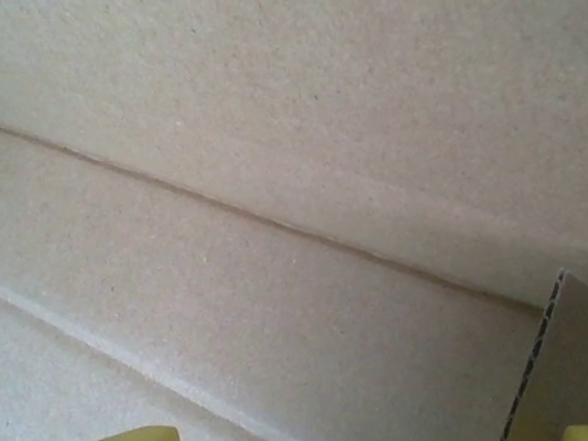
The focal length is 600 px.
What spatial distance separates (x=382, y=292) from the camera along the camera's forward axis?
155mm

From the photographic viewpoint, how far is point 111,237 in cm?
20.2

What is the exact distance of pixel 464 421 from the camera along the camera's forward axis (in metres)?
0.134

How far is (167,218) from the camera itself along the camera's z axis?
19.5 cm

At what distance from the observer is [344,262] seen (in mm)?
163

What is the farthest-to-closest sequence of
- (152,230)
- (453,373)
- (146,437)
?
(152,230)
(453,373)
(146,437)

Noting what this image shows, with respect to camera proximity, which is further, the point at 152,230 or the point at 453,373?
the point at 152,230

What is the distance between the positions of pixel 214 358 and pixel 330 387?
0.037 metres

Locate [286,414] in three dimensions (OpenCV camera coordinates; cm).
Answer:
(-0.2, 5.1, 15.8)

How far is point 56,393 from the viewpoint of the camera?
0.192m

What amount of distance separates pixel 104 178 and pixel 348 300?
0.335ft

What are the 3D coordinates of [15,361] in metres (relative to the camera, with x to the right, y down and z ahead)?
(-0.090, 0.046, 0.203)

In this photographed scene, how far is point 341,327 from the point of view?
158 millimetres

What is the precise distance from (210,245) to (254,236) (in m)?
0.015

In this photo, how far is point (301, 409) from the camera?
15.6 centimetres

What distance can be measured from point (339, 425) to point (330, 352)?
0.062 ft

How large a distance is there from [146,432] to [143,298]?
10.3cm

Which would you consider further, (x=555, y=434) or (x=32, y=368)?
(x=32, y=368)

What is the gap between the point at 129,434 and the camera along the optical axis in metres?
0.089

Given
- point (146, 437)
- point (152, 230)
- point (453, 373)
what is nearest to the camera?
point (146, 437)

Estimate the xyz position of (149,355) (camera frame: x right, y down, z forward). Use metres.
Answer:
(-0.043, 0.040, 0.182)

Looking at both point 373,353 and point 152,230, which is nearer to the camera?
point 373,353

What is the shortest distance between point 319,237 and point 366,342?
0.106ft
